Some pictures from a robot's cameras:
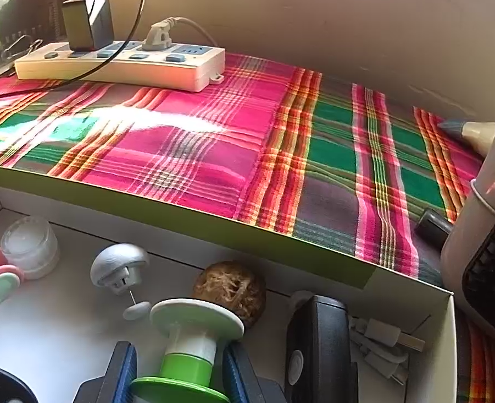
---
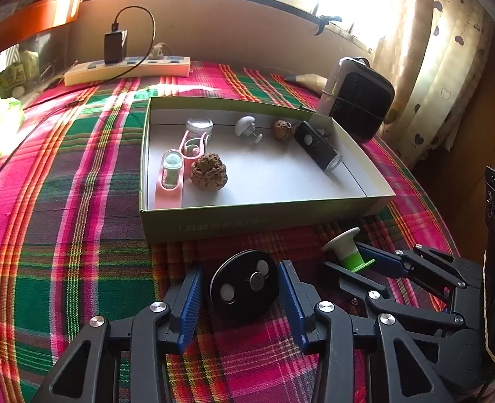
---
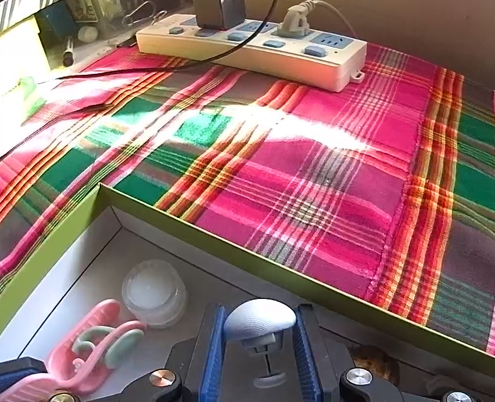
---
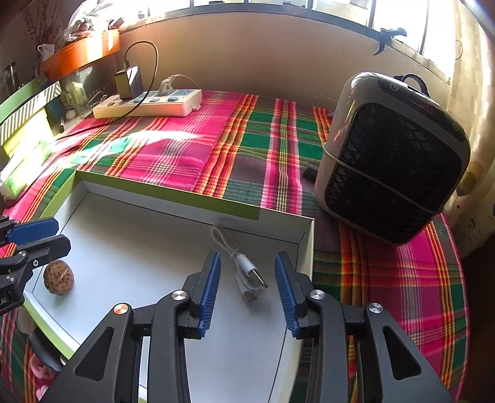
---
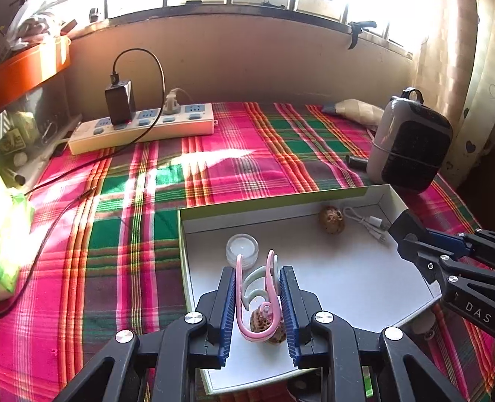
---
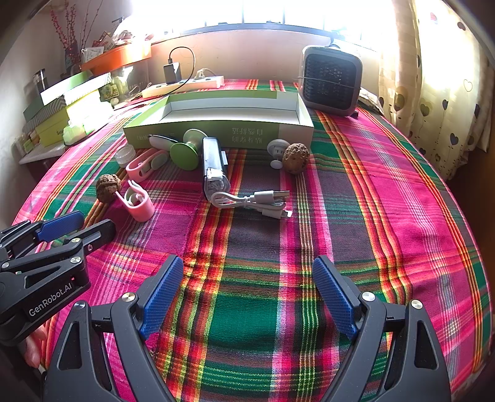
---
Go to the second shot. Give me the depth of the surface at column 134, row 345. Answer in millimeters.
52

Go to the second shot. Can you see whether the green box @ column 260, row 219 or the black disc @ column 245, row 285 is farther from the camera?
green box

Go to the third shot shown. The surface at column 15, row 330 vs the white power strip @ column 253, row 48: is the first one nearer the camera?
yes

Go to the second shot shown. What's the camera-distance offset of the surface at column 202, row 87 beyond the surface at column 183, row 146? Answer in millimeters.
138

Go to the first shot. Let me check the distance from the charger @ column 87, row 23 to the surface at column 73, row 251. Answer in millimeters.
283

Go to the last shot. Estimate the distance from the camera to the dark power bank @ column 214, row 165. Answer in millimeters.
150

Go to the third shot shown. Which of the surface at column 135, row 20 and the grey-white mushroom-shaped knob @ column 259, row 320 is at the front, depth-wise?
grey-white mushroom-shaped knob @ column 259, row 320

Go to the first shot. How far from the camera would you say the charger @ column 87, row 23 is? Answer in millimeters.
304

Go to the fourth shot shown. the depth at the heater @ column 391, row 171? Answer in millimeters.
110

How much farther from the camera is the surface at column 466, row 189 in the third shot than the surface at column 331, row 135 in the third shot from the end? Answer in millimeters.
46

